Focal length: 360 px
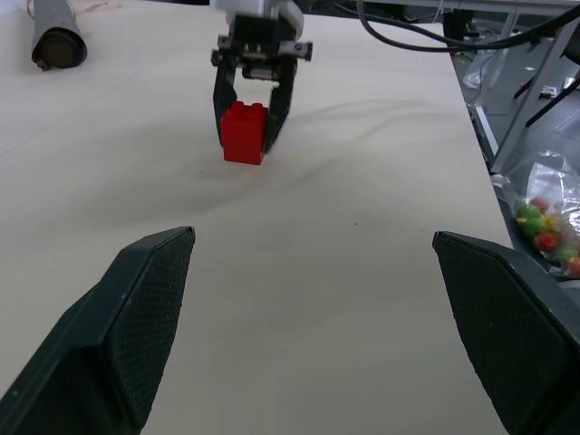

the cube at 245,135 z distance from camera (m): 0.28
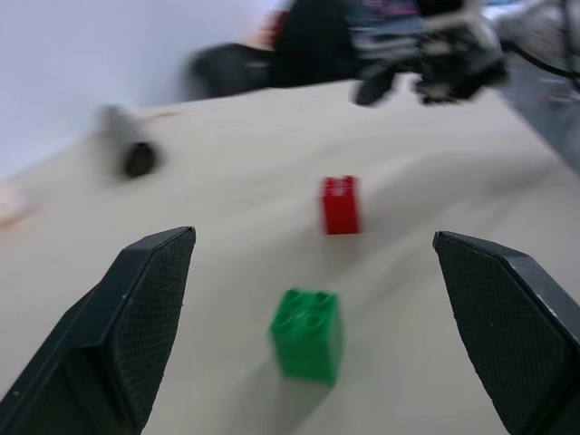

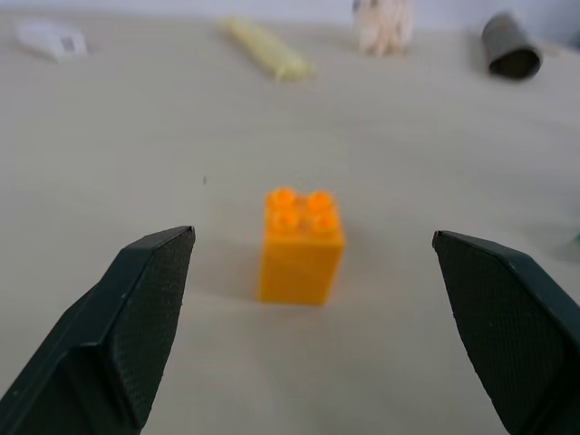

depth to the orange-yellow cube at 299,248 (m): 0.14
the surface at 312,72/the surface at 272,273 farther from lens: surface at 312,72
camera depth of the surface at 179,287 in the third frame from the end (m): 0.09
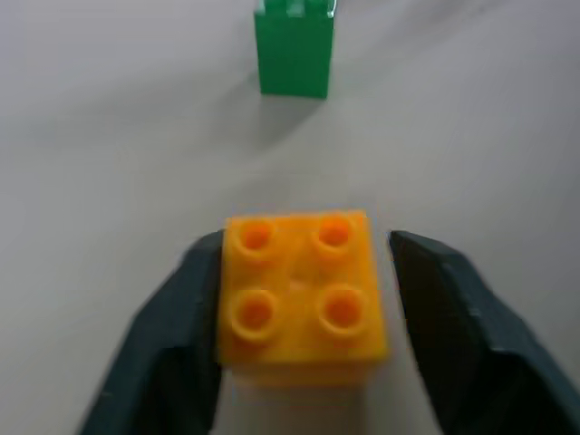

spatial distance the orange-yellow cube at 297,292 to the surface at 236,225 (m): 0.02
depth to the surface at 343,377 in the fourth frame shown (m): 0.08
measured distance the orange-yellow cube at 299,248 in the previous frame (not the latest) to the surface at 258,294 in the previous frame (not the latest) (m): 0.04
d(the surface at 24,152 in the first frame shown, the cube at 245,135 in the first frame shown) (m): 0.20
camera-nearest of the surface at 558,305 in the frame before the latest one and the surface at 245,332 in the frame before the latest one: surface at 558,305 in the frame before the latest one
